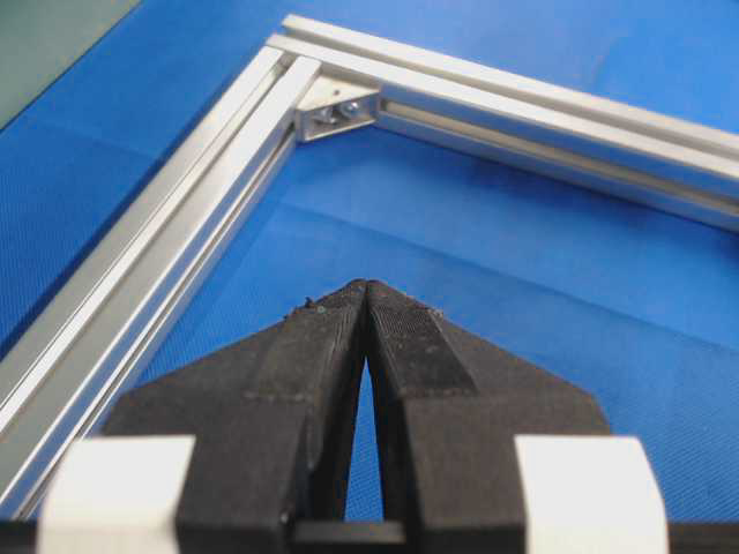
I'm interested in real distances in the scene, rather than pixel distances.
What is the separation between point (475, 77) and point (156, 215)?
151 mm

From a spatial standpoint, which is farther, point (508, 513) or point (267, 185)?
point (267, 185)

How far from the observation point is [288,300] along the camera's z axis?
278mm

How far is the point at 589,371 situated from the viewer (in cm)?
26.3

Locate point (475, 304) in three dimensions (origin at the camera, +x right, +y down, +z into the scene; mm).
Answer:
(45, 12, 280)

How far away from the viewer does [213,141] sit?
1.001 ft

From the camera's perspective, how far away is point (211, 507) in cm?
6.1

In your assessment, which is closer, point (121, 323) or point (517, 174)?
point (121, 323)

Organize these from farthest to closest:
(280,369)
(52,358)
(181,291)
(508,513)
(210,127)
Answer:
(210,127) > (181,291) > (52,358) > (280,369) > (508,513)

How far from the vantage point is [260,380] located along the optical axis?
84 mm

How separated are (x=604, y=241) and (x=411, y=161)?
0.297 feet

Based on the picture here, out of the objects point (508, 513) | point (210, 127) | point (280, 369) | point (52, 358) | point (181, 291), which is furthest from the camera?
point (210, 127)

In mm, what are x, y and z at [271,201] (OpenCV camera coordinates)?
(-36, -30, 311)

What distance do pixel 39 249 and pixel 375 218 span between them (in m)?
0.135

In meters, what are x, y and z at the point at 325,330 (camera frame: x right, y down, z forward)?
(-0.005, 0.009, 0.109)

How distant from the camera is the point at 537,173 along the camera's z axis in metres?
0.328

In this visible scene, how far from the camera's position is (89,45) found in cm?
37.5

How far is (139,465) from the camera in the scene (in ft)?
0.216

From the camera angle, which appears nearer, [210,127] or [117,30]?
[210,127]

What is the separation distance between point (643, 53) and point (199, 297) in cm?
27.3

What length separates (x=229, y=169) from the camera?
0.959 ft

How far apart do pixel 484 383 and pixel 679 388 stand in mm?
207

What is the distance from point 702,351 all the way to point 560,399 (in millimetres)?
224
